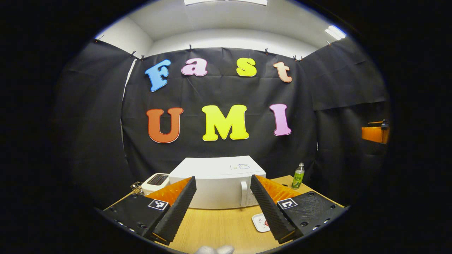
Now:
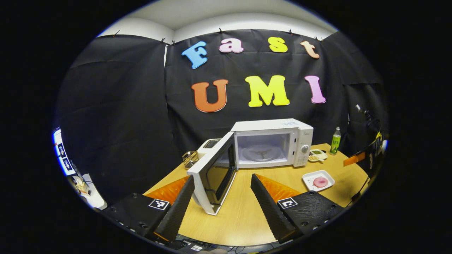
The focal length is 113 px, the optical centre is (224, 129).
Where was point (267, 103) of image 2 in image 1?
[223, 137]
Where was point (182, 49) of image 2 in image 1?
[146, 67]
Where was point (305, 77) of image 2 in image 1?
[271, 106]
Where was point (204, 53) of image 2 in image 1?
[166, 74]
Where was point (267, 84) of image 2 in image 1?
[225, 116]
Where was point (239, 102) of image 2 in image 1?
[193, 135]
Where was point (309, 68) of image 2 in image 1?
[277, 95]
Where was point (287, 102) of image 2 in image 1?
[246, 136]
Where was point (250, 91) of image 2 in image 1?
[205, 123]
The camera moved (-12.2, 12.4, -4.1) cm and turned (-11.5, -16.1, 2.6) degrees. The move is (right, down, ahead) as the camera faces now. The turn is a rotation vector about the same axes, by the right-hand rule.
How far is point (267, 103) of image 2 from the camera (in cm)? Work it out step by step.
Match in image 1: (223, 137)
Lens distortion: too large to triangulate
Estimated depth ≈ 81.9 cm
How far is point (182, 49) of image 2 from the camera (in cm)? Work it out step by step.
Match in image 1: (146, 67)
Lens distortion: too large to triangulate
Estimated depth ≈ 80.8 cm
